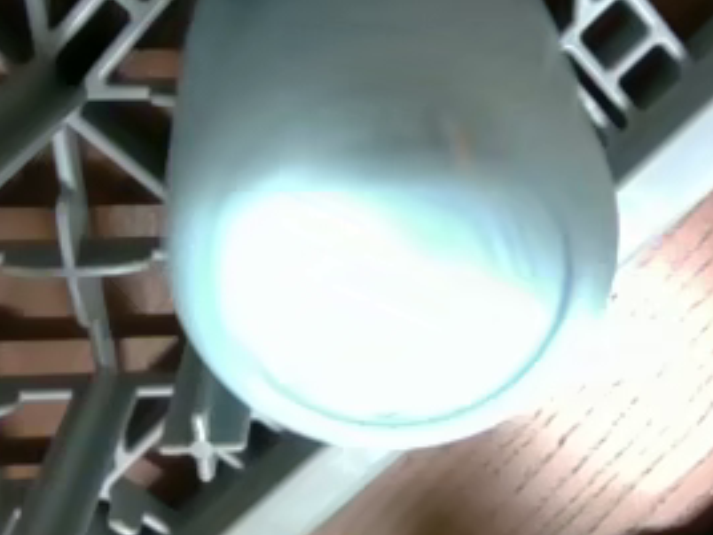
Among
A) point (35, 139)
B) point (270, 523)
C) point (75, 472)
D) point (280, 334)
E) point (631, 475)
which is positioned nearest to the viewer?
point (280, 334)

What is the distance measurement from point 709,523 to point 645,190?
0.138 m

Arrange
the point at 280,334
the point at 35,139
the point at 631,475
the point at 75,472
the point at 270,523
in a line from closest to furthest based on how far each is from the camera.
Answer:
1. the point at 280,334
2. the point at 35,139
3. the point at 75,472
4. the point at 270,523
5. the point at 631,475

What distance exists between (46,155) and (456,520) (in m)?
0.157

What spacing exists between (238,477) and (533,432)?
87 millimetres

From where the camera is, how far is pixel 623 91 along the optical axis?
0.645ft

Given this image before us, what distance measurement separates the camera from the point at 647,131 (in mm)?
190

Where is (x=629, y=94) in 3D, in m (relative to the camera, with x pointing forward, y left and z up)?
(0.197, -0.063, 0.040)

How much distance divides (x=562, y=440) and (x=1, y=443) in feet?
0.515

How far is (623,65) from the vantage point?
0.190 metres

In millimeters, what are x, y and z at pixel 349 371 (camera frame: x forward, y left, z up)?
(118, 1, -14)

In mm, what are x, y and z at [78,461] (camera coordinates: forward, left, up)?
(203, 64, -45)

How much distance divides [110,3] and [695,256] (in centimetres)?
15.7

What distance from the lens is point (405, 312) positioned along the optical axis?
0.380 ft

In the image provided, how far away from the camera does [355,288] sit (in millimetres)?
115

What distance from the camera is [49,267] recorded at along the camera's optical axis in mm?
198

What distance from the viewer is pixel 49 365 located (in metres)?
0.227

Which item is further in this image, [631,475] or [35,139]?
[631,475]

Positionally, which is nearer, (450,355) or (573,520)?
(450,355)

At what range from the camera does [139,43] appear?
0.624ft

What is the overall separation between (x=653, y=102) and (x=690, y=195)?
0.075 ft

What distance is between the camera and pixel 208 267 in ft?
0.375
